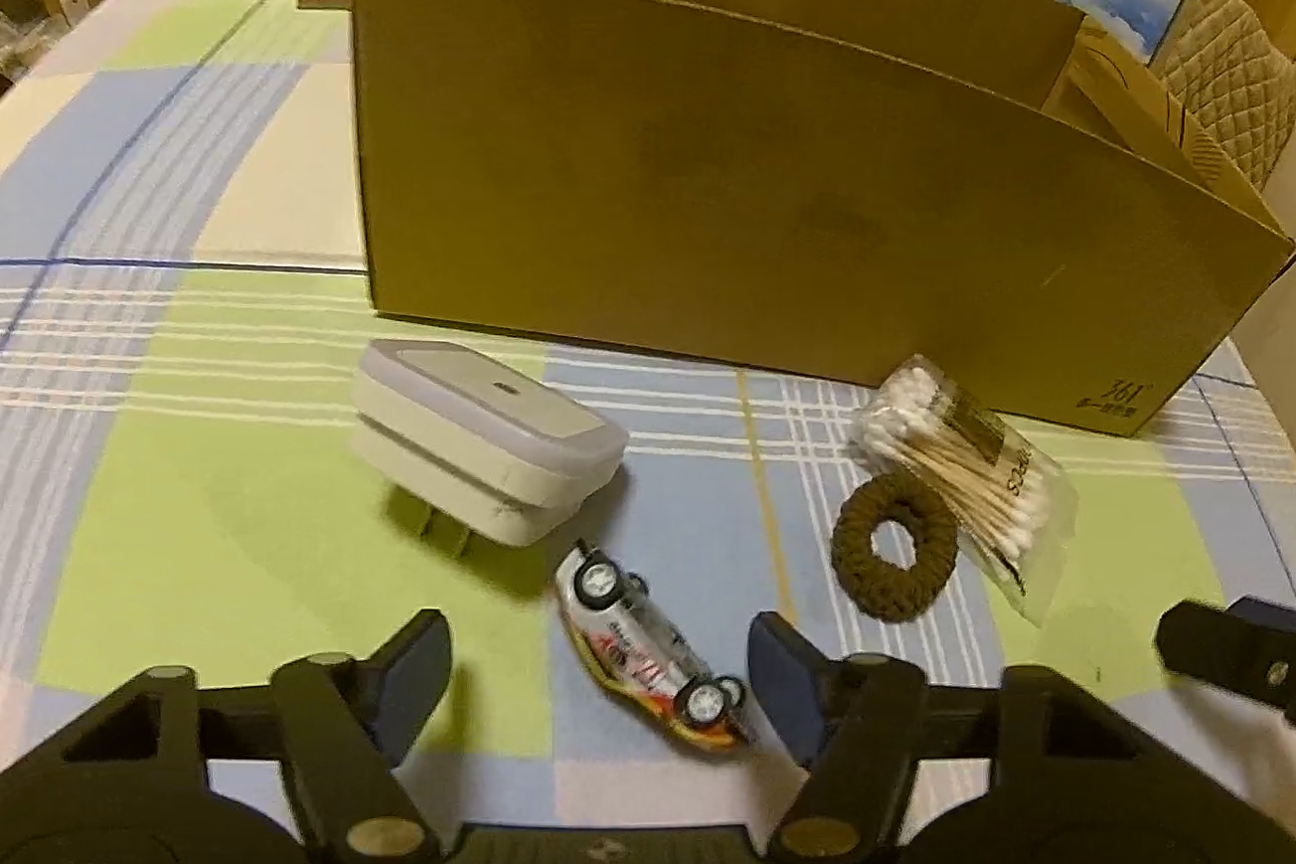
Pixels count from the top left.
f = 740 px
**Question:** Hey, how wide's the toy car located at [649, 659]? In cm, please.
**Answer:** Around 2.3 centimetres.

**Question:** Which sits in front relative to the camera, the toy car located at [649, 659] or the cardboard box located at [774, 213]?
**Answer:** The toy car.

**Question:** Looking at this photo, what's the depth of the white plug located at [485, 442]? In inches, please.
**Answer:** Around 6.4 inches.

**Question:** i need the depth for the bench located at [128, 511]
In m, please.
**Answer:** Around 0.190 metres.

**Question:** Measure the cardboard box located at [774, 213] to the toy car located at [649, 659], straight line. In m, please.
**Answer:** Around 0.128 metres.

